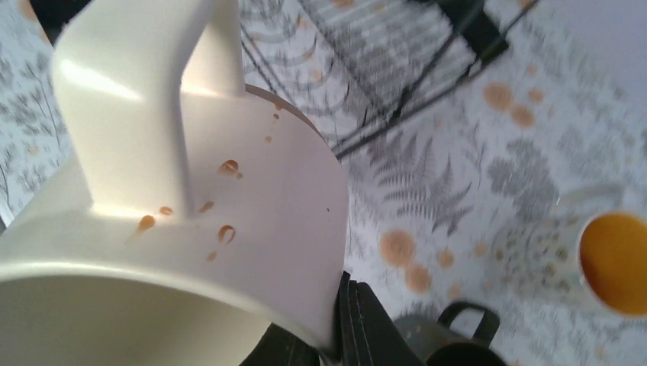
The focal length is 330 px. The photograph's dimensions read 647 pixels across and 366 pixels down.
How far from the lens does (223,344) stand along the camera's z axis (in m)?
0.119

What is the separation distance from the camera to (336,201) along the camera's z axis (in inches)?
3.88

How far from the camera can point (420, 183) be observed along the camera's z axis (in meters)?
0.384

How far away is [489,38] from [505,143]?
0.127 m

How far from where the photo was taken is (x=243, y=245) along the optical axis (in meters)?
0.064

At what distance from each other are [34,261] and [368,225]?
331 mm

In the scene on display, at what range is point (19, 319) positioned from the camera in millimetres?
81

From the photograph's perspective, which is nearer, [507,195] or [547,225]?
[547,225]

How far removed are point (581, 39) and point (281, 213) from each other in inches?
22.42

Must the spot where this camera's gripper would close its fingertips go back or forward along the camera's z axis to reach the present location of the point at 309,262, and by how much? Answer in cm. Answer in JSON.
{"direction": "back", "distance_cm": 2.1}

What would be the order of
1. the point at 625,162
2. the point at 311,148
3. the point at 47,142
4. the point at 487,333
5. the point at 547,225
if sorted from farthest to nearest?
the point at 625,162 > the point at 47,142 > the point at 547,225 > the point at 487,333 > the point at 311,148

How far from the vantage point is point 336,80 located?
40.0 centimetres

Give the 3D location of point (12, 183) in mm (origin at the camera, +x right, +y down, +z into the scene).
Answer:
(-325, -3, 337)

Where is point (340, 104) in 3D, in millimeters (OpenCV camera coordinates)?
(19, -98, 394)

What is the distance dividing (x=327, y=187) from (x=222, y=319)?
2.63 inches

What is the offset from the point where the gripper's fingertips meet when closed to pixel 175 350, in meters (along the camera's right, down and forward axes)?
(-0.056, 0.025, 0.021)

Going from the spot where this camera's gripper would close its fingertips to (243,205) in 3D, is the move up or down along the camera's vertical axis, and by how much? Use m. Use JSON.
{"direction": "up", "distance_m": 0.030}

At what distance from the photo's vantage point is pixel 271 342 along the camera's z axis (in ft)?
0.200

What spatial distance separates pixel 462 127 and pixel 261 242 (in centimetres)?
39.5

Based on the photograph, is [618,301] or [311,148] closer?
[311,148]

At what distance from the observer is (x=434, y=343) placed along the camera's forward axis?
0.253m

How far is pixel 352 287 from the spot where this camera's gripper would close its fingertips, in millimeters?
12

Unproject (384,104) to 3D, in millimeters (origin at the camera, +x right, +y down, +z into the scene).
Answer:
(72, -99, 400)

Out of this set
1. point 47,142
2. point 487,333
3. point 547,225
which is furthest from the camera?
point 47,142

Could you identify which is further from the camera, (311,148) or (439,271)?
(439,271)

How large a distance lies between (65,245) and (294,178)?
48 mm

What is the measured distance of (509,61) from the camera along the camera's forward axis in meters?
0.433
